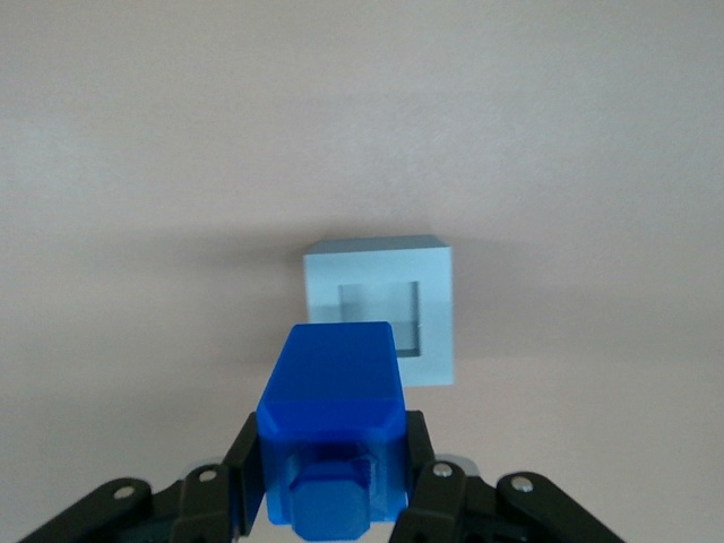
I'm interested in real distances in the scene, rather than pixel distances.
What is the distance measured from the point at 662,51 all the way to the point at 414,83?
18.5 cm

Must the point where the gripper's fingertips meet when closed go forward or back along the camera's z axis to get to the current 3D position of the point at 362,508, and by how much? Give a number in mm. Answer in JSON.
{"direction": "back", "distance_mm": 33}

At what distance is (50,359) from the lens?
0.367m

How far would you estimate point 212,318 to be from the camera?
1.179 feet

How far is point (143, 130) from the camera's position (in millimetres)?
332

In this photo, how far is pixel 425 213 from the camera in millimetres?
343

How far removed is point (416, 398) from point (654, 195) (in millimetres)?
251

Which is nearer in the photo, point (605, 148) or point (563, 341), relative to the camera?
point (605, 148)

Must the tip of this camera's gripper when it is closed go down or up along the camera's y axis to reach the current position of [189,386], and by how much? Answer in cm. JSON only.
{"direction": "down", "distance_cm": 4.4}

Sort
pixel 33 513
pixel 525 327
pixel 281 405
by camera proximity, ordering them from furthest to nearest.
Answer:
pixel 33 513 → pixel 525 327 → pixel 281 405

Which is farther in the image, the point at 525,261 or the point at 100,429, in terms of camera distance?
the point at 100,429

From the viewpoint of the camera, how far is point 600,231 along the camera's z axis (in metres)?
0.344

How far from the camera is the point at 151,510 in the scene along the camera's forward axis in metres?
0.101

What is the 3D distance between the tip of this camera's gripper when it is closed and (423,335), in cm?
13.2

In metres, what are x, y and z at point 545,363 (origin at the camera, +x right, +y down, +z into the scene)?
(0.150, 0.077, 0.364)

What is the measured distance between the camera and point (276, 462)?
13.1 cm

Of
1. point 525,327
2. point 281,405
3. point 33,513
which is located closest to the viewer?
point 281,405

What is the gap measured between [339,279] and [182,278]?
0.511ft

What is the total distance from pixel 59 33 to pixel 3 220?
151 millimetres

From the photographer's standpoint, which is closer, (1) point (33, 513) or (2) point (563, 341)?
(2) point (563, 341)

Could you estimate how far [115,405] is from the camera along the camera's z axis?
1.226 ft

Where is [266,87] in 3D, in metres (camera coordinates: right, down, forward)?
(-0.076, -0.139, 0.326)

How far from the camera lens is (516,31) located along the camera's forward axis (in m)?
0.318

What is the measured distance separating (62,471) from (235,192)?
29.7 cm

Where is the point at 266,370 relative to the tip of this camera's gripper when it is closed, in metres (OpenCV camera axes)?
(-0.075, 0.030, 0.212)

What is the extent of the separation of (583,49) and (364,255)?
22.9cm

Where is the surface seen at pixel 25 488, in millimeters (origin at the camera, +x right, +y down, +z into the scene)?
(-307, 194, 389)
